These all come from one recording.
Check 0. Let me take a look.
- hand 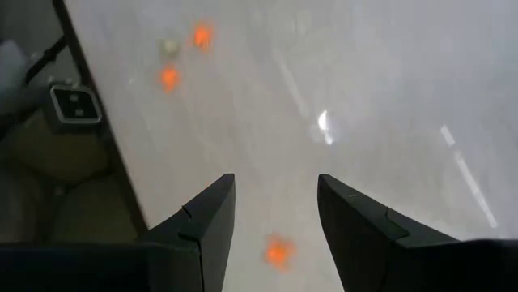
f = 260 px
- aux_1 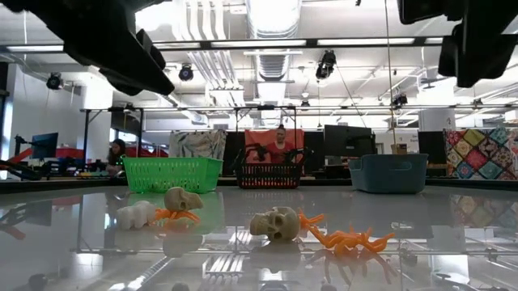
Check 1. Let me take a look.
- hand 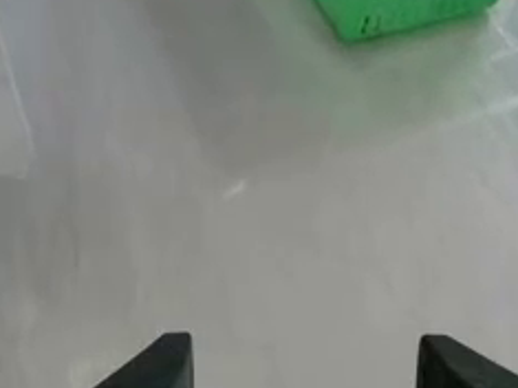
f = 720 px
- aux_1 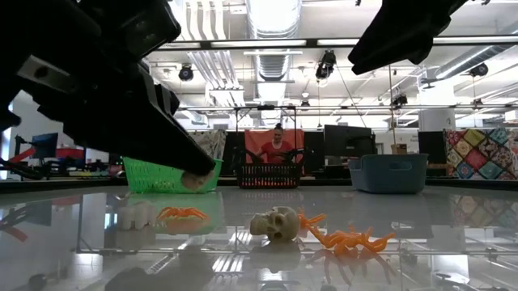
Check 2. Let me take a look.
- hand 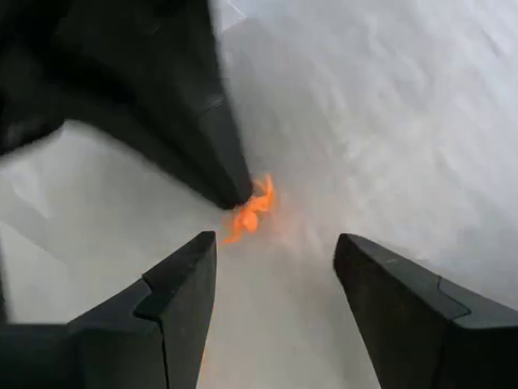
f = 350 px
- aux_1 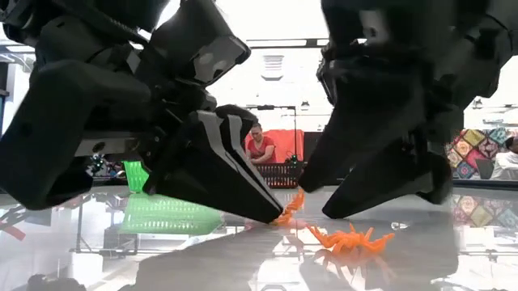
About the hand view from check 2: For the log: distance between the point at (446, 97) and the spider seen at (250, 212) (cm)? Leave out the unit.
7.5
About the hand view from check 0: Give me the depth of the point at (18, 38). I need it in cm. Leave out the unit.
38.0
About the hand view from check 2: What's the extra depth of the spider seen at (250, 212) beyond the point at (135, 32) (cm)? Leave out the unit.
4.0
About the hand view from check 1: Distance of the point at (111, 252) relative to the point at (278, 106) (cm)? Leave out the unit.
11.0
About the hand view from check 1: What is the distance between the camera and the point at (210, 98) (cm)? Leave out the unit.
35.4
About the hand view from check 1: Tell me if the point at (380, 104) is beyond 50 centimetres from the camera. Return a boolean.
False
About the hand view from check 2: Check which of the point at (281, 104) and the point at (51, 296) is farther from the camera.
point at (51, 296)
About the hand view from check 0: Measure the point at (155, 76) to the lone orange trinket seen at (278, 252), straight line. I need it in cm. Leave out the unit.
21.8
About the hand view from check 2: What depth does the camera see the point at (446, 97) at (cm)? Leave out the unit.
10.6
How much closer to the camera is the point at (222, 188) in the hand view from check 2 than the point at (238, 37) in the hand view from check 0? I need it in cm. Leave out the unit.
11.8
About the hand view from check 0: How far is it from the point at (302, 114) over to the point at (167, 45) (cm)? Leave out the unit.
15.9
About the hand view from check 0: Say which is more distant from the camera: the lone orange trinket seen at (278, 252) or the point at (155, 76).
point at (155, 76)
